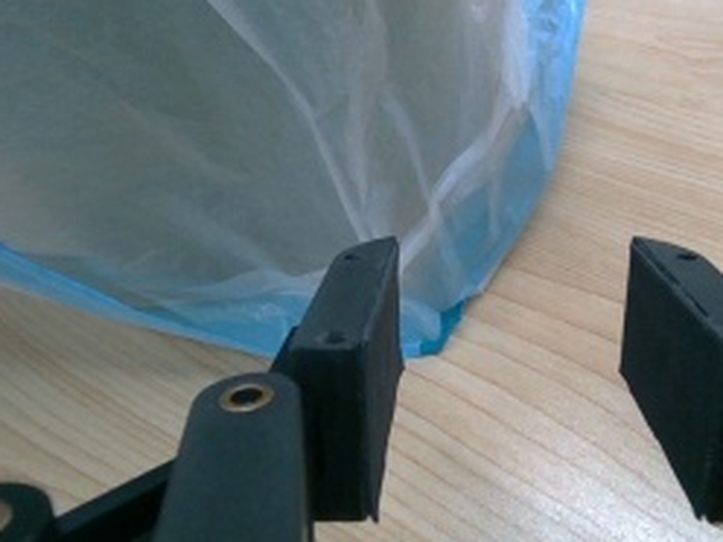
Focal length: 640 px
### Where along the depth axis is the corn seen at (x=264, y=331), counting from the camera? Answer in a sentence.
I don't see any corn in this image.

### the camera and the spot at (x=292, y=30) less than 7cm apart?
No

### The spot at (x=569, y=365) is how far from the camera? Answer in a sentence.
The spot at (x=569, y=365) is at a depth of 16.8cm.

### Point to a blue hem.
(x=520, y=193)

